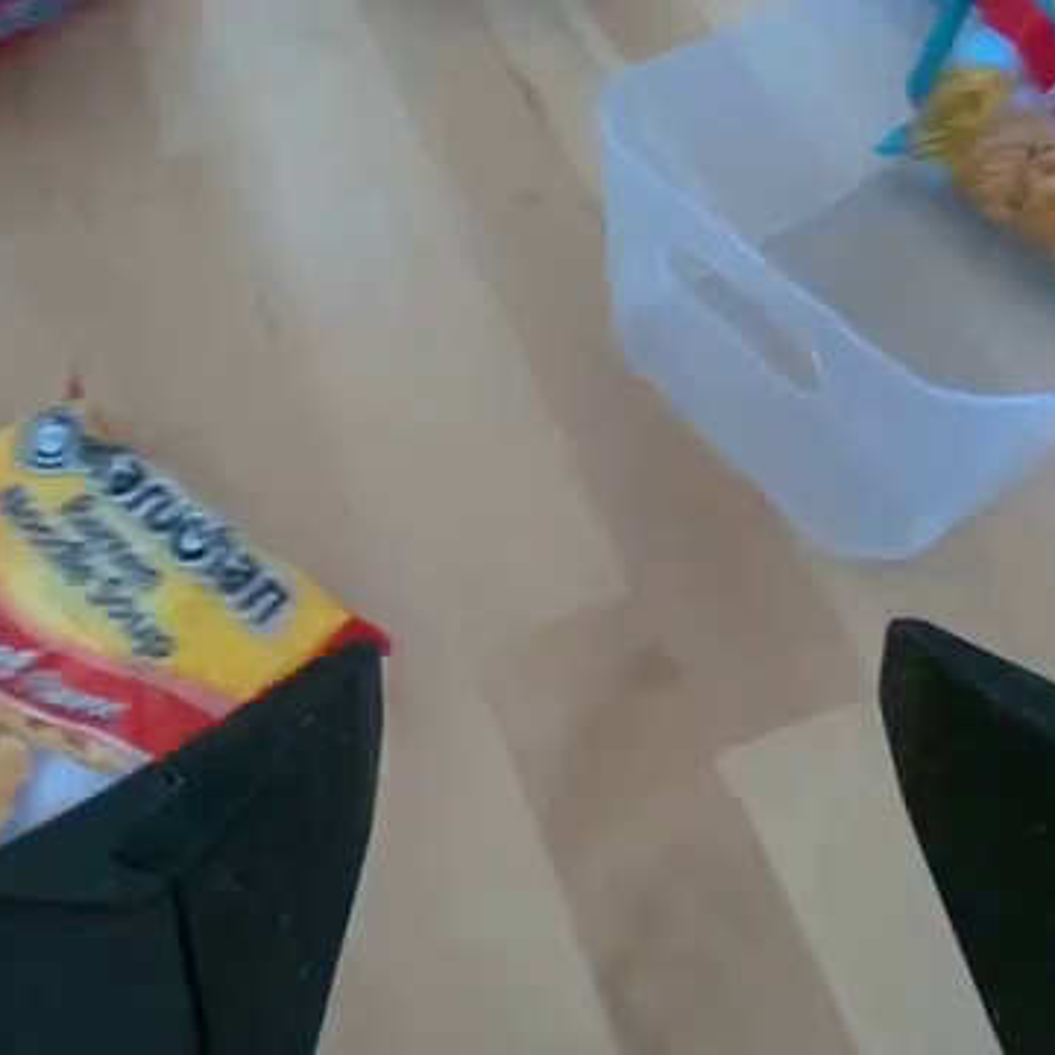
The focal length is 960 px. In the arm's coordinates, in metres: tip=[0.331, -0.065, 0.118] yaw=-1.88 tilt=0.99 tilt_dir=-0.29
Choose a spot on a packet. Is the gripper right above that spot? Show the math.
Packet: at (45, 616)
Spot straight below the gripper: (591, 945)
Gap right in the picture ≈ -0.129 m
Gap up in the picture ≈ 0.065 m
Picture right, in the arm's axes = (cos(yaw), sin(yaw)) = (cos(-1.88), sin(-1.88)) = (-0.304, -0.953)
Picture up, in the arm's axes = (-sin(yaw), cos(yaw)) = (0.953, -0.304)
Move = gap right × picture right + gap up × picture up = -0.129 × (-0.304, -0.953) + 0.065 × (0.953, -0.304) = (0.101, 0.103) m
Goal = tip + move = (0.331, -0.065) + (0.101, 0.103) = (0.432, 0.038) m
Length of the move = √(0.101² + 0.103²) = 0.144 m
Lined up (within 0.02 m)? 0.144 ≥ 0.02, so no
